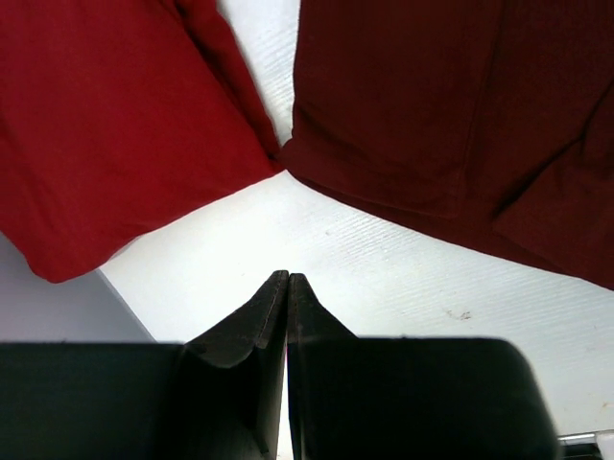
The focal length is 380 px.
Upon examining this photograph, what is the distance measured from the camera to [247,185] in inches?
9.96

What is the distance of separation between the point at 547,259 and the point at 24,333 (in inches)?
16.86

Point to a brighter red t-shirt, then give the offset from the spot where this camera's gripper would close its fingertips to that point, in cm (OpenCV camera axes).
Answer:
[115,125], offset (-11.3, -8.7, 8.6)

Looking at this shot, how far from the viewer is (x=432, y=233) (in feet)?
0.827

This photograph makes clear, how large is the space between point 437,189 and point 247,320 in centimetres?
17.7

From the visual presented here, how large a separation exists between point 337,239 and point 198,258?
0.408 ft

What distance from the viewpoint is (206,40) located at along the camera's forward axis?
0.726 ft

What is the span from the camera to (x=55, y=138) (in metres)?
0.265

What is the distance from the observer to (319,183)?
0.793 ft

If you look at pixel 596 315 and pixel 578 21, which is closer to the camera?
pixel 578 21

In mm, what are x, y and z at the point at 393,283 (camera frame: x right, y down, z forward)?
(68, 35, 282)

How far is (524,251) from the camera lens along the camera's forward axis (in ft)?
0.796

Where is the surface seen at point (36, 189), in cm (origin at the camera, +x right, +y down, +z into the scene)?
(-21.5, -3.8, 29.9)

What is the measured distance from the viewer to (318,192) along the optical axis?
0.255 metres

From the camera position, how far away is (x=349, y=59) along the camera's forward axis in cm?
21.2

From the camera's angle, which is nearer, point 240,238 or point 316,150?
point 316,150

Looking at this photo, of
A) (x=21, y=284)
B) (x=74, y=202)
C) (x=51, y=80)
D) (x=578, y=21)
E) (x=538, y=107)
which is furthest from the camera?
(x=21, y=284)

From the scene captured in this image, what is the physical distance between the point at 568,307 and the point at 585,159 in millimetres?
106
